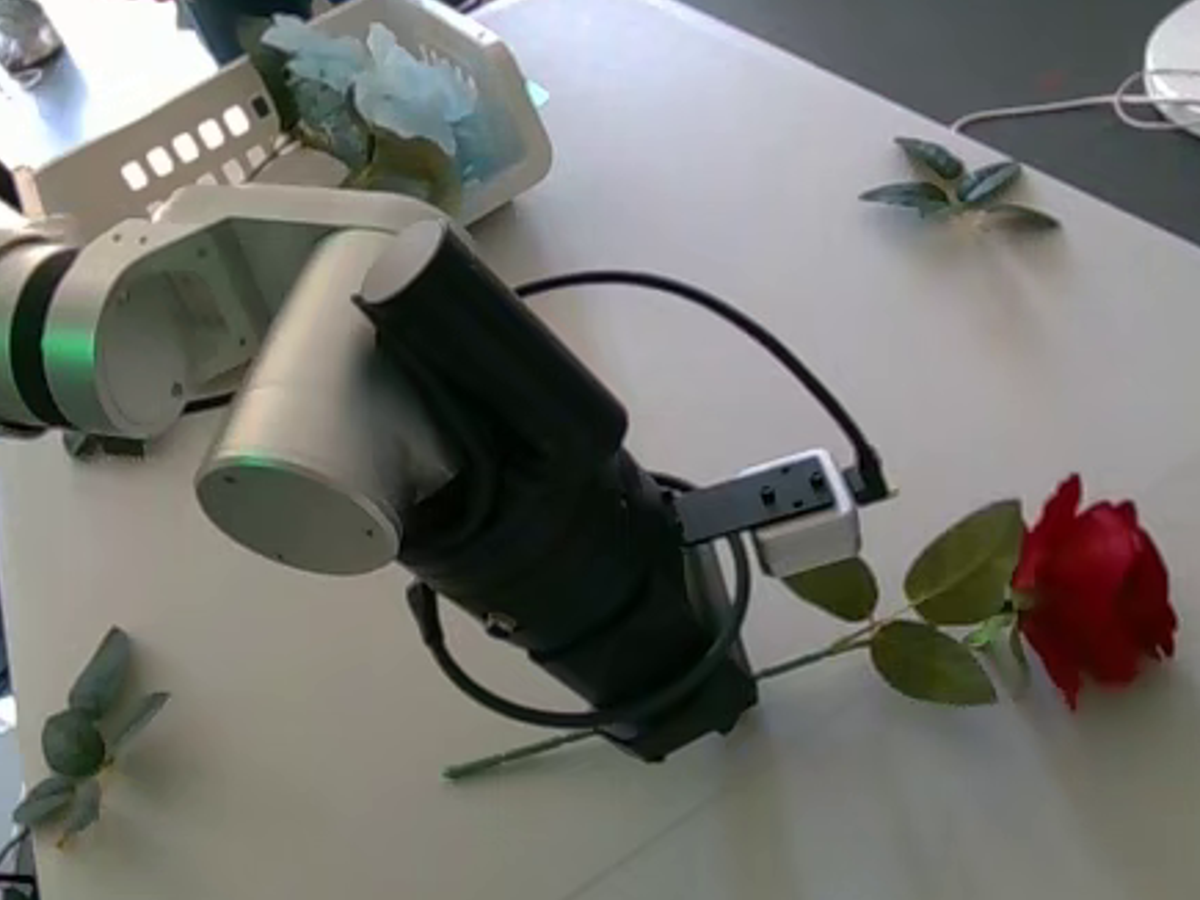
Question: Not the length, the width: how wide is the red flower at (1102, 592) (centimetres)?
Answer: approximately 6.4 centimetres

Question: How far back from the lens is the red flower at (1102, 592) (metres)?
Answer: approximately 0.444 metres

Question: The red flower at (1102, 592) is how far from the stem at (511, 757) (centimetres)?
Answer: approximately 27.5 centimetres

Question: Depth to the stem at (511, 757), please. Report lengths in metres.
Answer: approximately 0.522 metres

